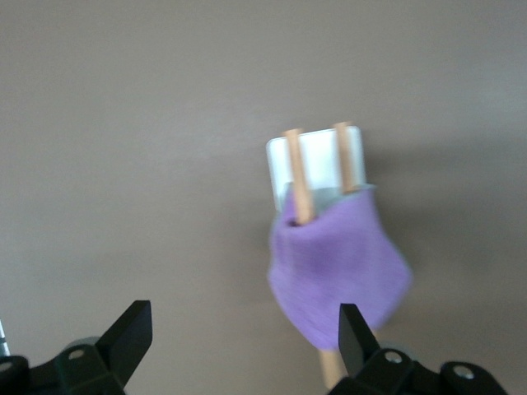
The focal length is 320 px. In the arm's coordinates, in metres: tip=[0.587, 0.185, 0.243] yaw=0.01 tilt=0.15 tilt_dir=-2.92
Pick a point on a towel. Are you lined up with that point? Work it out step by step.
Towel: pixel (338, 272)
Where the gripper would land: (277, 247)
Error right in the image ≈ 0.056 m
Error up in the image ≈ -0.016 m
Image right, in the arm's axes = (cos(yaw), sin(yaw)) = (cos(0.01), sin(0.01)) = (1.000, 0.010)
Image up, in the arm's axes = (-sin(yaw), cos(yaw)) = (-0.010, 1.000)
Move = error right · image right + error up · image up = 0.056 · (1.000, 0.010) + (-0.016) · (-0.010, 1.000) = (0.056, -0.015) m
New position = tip + move = (0.587, 0.185) + (0.056, -0.015) = (0.643, 0.170) m
Length of the move = √(0.056² + (-0.015)²) = 0.058 m
Lined up (within 0.02 m)? 0.058 ≥ 0.02, so no
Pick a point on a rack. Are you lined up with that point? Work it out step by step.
Rack: pixel (317, 157)
Where the gripper would land: (277, 247)
Error right in the image ≈ 0.040 m
Error up in the image ≈ 0.086 m
Image right, in the arm's axes = (cos(yaw), sin(yaw)) = (cos(0.01), sin(0.01)) = (1.000, 0.010)
Image up, in the arm's axes = (-sin(yaw), cos(yaw)) = (-0.010, 1.000)
Move = error right · image right + error up · image up = 0.040 · (1.000, 0.010) + 0.086 · (-0.010, 1.000) = (0.039, 0.086) m
New position = tip + move = (0.587, 0.185) + (0.039, 0.086) = (0.626, 0.271) m
Length of the move = √(0.039² + 0.086²) = 0.094 m
Lined up (within 0.02 m)? 0.094 ≥ 0.02, so no
